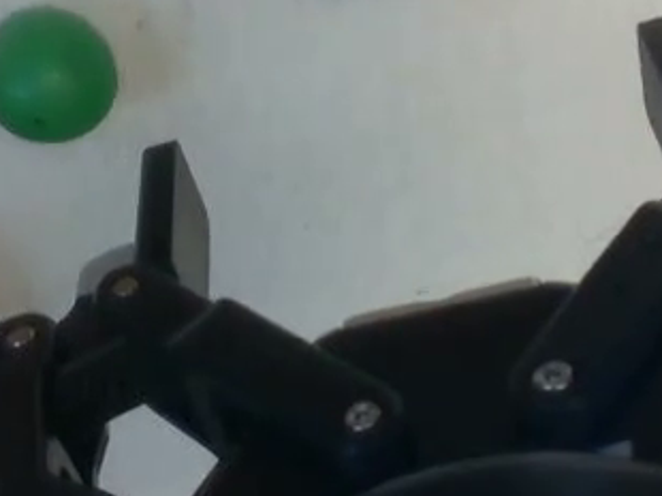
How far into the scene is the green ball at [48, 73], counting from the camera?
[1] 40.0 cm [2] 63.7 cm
[1]
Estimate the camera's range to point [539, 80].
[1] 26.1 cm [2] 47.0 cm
[2]
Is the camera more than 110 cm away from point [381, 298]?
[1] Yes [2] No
[2]
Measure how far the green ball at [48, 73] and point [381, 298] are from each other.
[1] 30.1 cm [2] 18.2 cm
[2]
